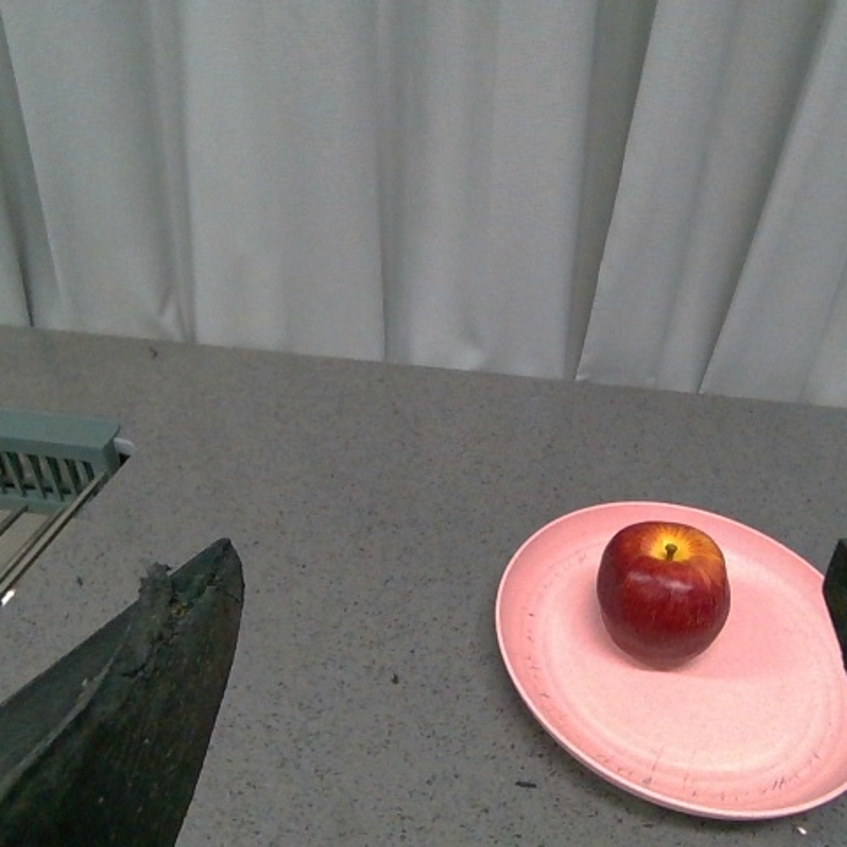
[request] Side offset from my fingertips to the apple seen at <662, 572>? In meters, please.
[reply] Roughly 0.102 meters right.
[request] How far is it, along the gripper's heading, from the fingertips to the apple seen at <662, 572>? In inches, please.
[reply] 8.8 inches along the approach axis.
